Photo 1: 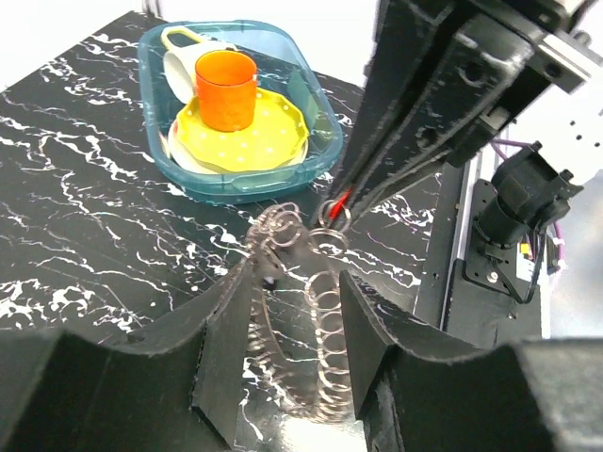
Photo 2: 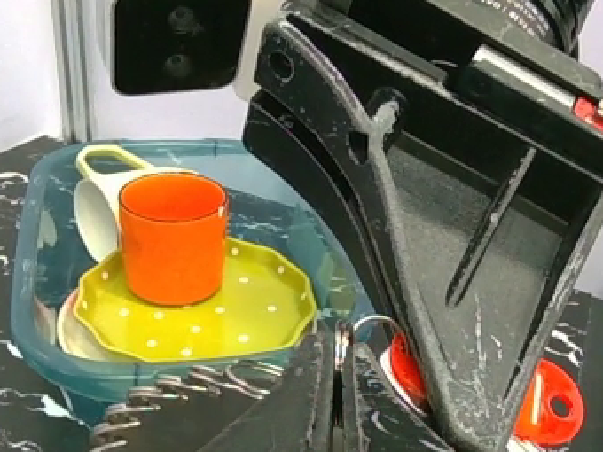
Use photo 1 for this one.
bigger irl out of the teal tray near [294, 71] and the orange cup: the teal tray
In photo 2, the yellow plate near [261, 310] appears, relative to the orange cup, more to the right.
